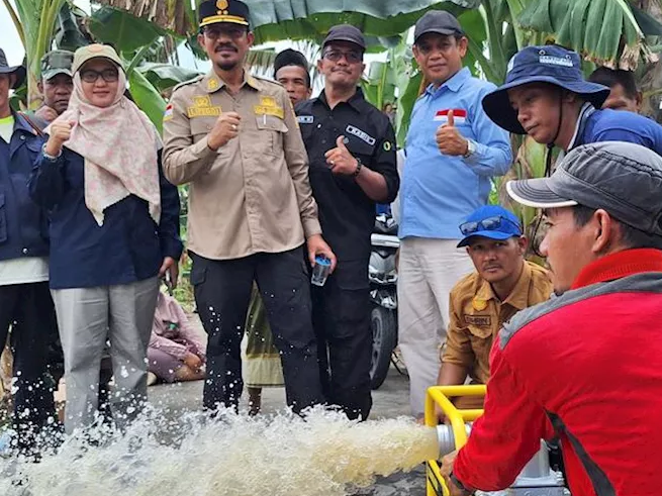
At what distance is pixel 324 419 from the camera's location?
372 cm

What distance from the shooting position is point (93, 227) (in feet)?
13.1

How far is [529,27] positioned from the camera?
6.00 metres

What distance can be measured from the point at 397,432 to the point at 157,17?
16.1 ft

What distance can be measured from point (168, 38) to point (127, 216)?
6.06m

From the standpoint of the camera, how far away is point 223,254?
4020mm

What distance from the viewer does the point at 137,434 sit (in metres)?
4.16

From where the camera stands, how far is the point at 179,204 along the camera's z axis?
4.54 metres

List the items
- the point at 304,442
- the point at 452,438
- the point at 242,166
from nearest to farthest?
1. the point at 452,438
2. the point at 304,442
3. the point at 242,166

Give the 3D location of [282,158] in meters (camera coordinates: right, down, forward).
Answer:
(-0.23, -0.42, 4.19)

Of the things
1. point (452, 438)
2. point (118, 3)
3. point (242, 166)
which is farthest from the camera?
point (118, 3)

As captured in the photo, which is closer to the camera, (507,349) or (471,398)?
(507,349)

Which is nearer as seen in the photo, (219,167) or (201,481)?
(201,481)

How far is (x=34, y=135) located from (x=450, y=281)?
2.07 m

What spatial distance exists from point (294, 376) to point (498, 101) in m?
1.69

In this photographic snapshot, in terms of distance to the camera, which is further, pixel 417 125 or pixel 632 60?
pixel 632 60

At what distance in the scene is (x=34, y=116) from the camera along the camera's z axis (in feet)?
14.8

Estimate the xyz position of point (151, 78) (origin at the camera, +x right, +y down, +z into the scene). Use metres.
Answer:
(-1.80, -1.70, 9.05)

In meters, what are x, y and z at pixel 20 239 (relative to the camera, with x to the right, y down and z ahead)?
(-1.40, -0.04, 4.07)

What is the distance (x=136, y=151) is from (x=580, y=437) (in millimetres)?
3024

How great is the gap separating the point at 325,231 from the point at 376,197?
297 millimetres

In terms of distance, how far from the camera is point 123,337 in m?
4.11

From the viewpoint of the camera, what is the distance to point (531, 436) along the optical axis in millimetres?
1737
